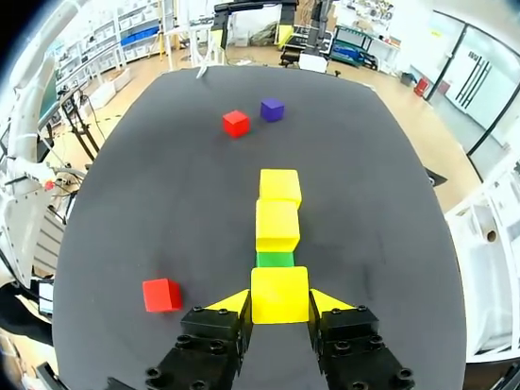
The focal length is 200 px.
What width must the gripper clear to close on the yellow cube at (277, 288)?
about 32 millimeters
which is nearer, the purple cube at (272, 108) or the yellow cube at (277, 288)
the yellow cube
